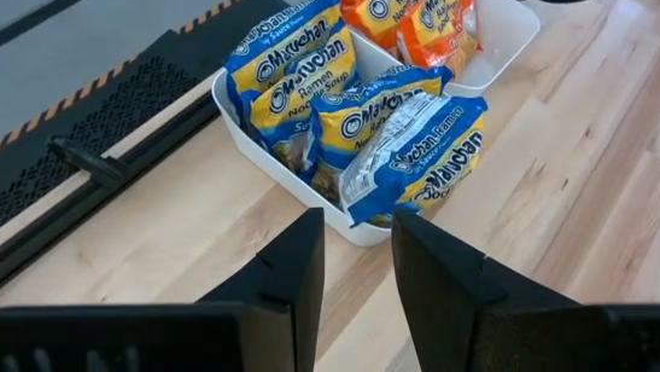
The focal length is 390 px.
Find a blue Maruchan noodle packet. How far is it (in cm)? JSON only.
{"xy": [419, 155], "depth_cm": 27.9}
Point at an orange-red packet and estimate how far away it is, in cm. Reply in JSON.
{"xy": [437, 38], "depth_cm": 36.9}
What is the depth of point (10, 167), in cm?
124.6
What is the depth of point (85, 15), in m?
1.57
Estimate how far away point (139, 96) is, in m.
0.73
